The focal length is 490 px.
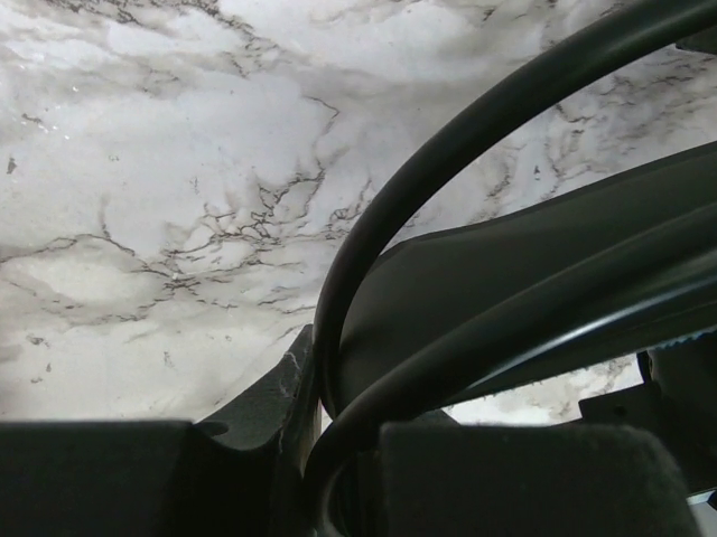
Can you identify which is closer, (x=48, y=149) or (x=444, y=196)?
(x=48, y=149)

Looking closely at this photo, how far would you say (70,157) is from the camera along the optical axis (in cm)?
18.7

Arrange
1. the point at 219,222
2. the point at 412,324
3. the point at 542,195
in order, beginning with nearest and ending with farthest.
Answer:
the point at 412,324 < the point at 219,222 < the point at 542,195

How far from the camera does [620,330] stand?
0.195ft

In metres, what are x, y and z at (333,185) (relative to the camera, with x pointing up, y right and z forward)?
(0.039, -0.012, 0.228)

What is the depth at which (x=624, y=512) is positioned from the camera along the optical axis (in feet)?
0.10

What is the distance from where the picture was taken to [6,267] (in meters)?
0.19

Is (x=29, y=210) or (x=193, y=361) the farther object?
(x=193, y=361)

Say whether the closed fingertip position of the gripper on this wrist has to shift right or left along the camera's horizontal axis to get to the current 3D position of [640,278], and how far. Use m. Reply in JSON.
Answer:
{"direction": "right", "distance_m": 0.039}

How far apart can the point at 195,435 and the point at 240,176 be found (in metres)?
0.19

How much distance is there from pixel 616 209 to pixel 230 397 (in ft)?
0.72

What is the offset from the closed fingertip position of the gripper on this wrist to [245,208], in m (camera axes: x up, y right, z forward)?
(0.047, -0.046, 0.069)

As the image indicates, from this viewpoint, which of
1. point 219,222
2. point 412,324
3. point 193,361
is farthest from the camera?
point 193,361

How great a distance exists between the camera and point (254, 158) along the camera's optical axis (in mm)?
210

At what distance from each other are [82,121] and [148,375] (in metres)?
0.12

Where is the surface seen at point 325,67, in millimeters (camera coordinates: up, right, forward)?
(85, -14, 206)

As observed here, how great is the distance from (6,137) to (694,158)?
211mm

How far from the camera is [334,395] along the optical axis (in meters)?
0.09

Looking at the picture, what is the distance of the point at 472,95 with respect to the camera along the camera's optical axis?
0.23 meters

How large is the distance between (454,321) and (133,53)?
0.17m

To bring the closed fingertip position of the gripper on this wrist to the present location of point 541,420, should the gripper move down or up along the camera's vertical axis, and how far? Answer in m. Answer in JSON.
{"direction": "down", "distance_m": 0.093}

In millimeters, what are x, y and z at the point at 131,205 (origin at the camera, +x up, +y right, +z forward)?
(26, -94, 201)

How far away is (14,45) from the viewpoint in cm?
16.8

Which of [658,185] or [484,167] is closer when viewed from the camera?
[658,185]

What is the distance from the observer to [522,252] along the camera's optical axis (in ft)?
0.29

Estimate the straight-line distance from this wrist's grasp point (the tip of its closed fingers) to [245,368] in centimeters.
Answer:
11.9

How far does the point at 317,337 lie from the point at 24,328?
0.546 feet
